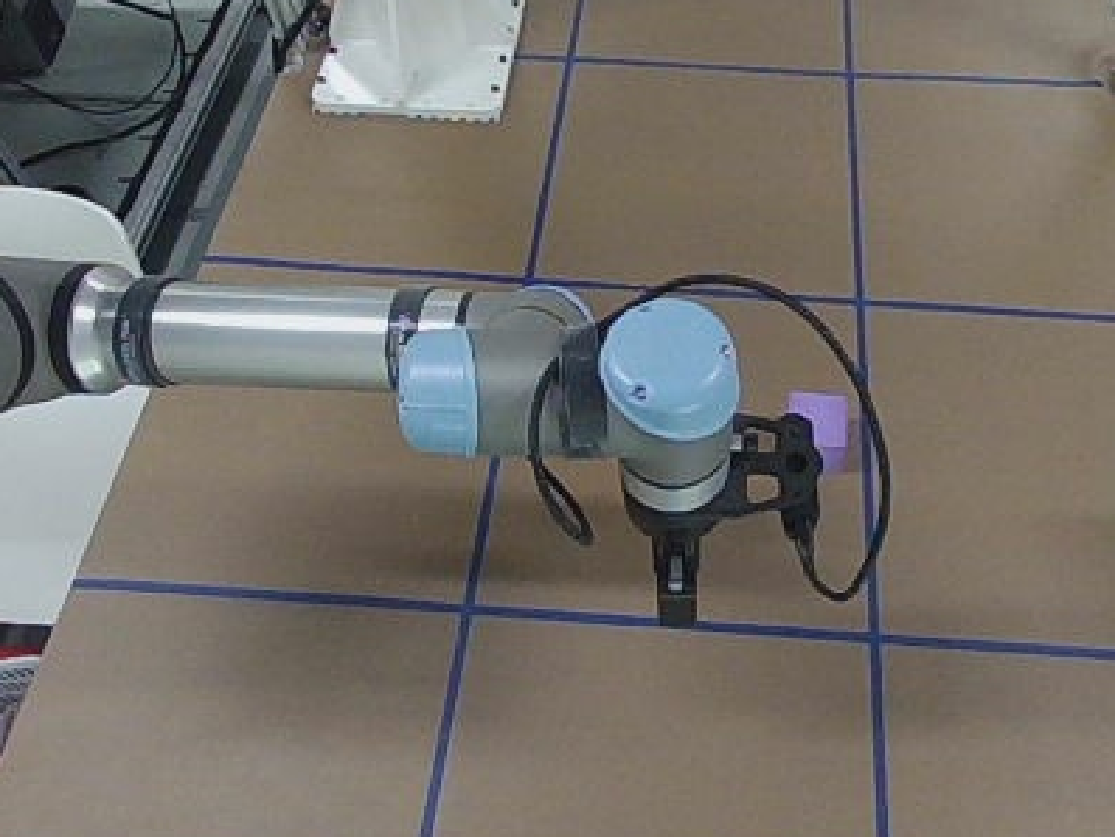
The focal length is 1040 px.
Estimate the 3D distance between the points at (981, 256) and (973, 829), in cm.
64.9
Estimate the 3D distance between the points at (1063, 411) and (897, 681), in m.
0.37
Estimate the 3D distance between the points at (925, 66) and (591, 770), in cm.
102.8
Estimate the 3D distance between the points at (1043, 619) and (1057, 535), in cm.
9.6
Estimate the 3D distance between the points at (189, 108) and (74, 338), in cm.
194.0
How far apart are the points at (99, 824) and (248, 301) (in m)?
0.54
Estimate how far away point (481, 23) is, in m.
1.43
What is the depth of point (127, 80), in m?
2.48
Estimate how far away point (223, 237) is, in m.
1.29
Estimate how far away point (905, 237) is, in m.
1.29
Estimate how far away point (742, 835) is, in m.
0.91
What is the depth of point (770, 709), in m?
0.96
